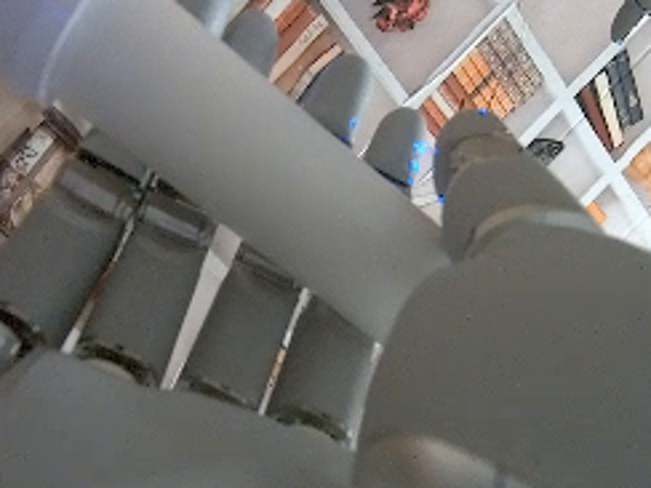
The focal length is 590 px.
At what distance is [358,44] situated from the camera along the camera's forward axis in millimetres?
785

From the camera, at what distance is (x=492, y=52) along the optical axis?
2.802 feet

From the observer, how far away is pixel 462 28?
0.83 meters

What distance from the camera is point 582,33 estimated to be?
0.90 m

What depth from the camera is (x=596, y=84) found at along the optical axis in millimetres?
920

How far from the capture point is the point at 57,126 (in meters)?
0.66

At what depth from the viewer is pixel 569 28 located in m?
0.89

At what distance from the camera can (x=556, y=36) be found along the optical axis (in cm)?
88.5

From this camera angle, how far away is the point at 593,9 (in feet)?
2.94

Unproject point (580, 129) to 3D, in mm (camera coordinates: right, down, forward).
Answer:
(363, -153, 924)
